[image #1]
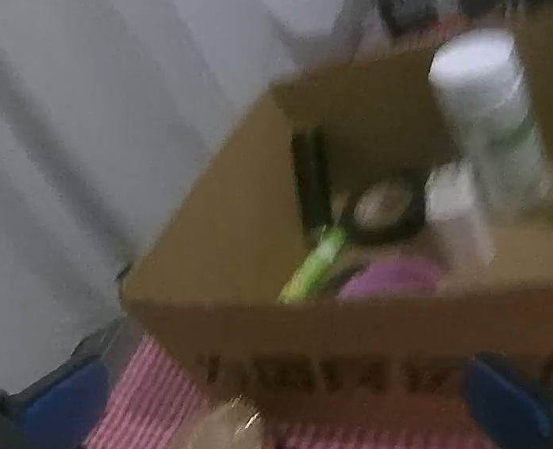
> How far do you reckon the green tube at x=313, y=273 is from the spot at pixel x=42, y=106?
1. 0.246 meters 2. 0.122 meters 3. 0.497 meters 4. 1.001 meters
4.
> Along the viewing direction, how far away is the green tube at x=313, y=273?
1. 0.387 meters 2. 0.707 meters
1.
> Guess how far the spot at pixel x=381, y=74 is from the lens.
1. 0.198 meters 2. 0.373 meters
2.
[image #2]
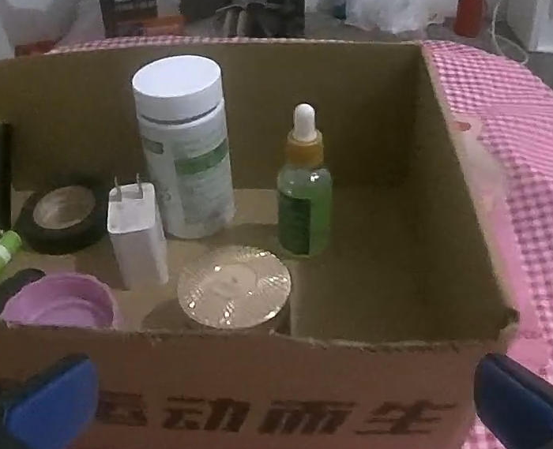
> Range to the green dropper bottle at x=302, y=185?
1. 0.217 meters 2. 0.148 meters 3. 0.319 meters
3.
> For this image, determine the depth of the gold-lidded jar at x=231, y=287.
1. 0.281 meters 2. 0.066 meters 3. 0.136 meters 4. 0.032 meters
1.
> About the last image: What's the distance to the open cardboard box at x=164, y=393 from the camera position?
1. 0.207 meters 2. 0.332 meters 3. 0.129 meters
1.
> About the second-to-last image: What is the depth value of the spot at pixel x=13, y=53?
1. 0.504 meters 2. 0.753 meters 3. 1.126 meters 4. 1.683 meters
3.
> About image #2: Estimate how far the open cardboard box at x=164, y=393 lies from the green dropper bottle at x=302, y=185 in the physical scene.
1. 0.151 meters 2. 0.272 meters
1.
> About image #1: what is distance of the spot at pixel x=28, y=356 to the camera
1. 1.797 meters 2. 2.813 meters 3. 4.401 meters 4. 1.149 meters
4.
